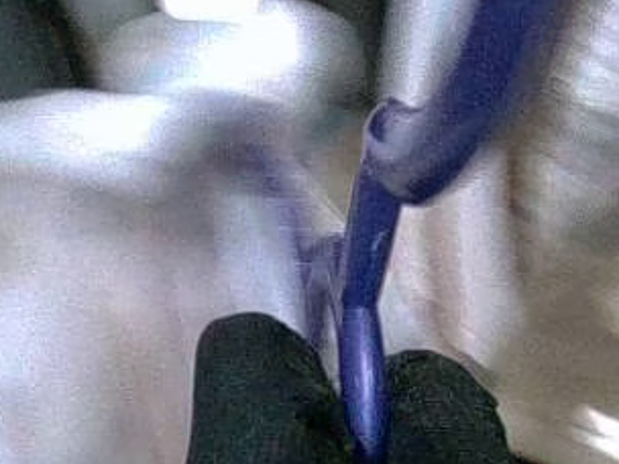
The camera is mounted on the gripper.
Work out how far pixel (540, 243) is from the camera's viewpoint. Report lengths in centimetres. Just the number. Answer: 54.2
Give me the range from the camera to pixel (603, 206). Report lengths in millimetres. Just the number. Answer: 536
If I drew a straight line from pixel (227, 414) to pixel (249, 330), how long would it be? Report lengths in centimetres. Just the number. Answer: 1.9
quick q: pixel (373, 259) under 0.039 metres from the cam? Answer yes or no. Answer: no
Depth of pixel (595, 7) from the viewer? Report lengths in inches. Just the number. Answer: 16.9
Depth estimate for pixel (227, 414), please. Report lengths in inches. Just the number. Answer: 2.8
